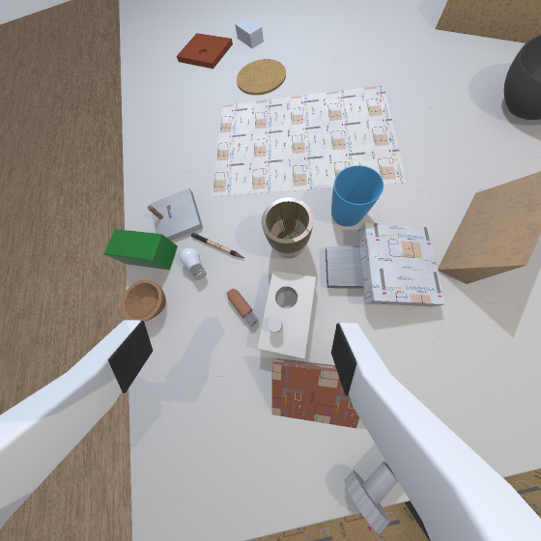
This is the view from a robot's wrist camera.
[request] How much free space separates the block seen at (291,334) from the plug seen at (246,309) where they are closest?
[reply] 9mm
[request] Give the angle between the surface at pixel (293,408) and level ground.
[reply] 44 deg
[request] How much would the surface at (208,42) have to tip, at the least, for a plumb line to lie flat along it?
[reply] 90 deg
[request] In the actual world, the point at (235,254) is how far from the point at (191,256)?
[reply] 58mm
